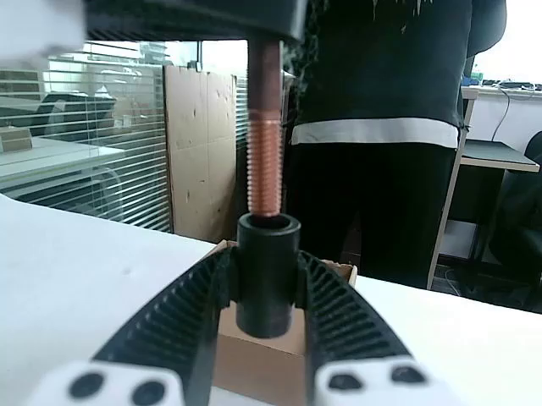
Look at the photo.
Q1. What's the camera depth reading for the black sleeve at column 267, row 280?
A1. 133 mm

Q2. How far is the spot at column 472, row 332 located from the black sleeve at column 267, row 280?
A2. 351 mm

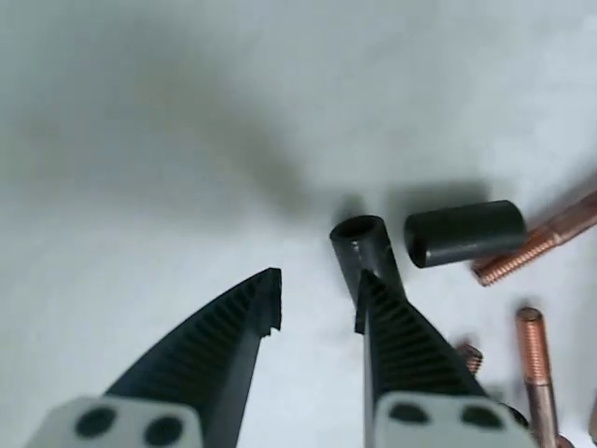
Q3. What's the camera depth reading for the upright black sleeve at column 359, row 238?
A3. 132 mm

Q4. How far is the spot at column 297, row 291 located from the spot at column 316, row 175?
A4. 41 mm

